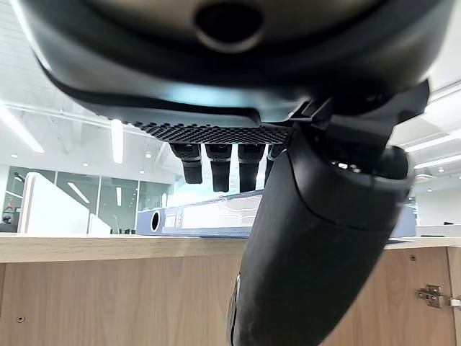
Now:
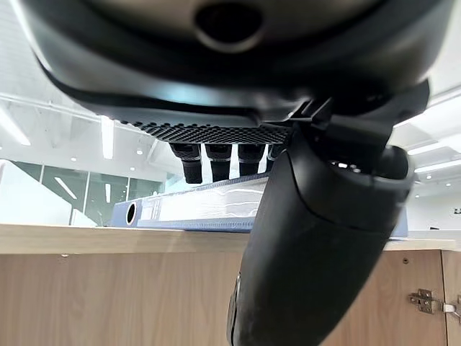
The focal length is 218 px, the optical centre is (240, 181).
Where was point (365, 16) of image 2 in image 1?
on the gripper
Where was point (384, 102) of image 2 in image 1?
on the gripper
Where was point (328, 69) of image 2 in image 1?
on the gripper
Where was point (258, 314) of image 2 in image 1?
on the gripper
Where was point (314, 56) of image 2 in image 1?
on the gripper
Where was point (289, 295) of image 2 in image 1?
on the gripper
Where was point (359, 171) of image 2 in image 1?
on the gripper
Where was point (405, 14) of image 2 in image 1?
on the gripper
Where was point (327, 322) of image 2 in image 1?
on the gripper
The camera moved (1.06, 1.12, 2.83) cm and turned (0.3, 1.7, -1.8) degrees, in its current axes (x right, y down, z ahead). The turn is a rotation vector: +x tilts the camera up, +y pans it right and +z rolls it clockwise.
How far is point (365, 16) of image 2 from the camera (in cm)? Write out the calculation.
In image 1: it moves with the camera, so can't triangulate
Depth ≈ 4.2 cm
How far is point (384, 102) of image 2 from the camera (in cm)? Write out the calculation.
In image 1: it moves with the camera, so can't triangulate
Depth ≈ 5.0 cm
